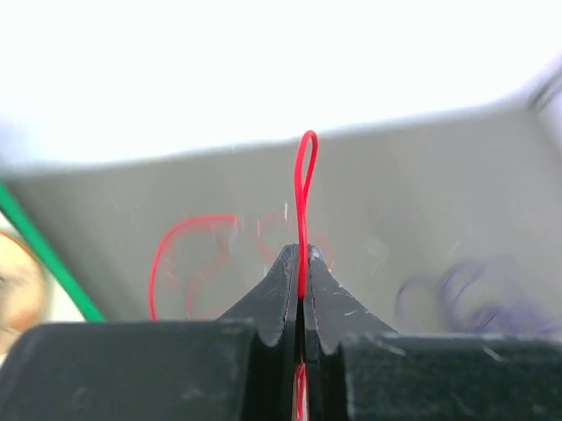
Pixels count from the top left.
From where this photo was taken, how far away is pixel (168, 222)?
54.3 centimeters
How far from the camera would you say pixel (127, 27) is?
40.2 centimeters
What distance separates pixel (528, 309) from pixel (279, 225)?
39.4 centimeters
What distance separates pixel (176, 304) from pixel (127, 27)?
31.8 centimeters
